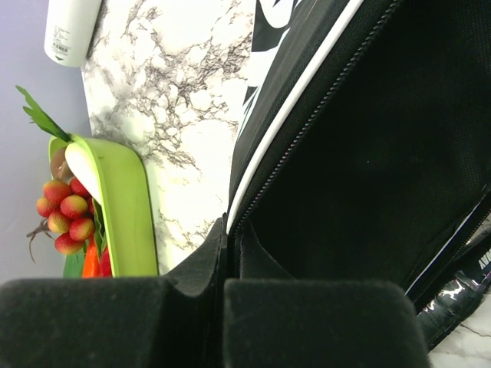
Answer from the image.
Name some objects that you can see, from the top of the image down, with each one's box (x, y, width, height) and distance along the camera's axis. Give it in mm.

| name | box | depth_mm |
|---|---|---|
| white bottle | [44, 0, 58, 67] | 475 |
| green plastic basket | [49, 134, 109, 143] | 428 |
| white radish | [64, 142, 37, 62] | 444 |
| red lychee bunch | [28, 178, 67, 77] | 468 |
| orange carrot | [82, 236, 18, 42] | 545 |

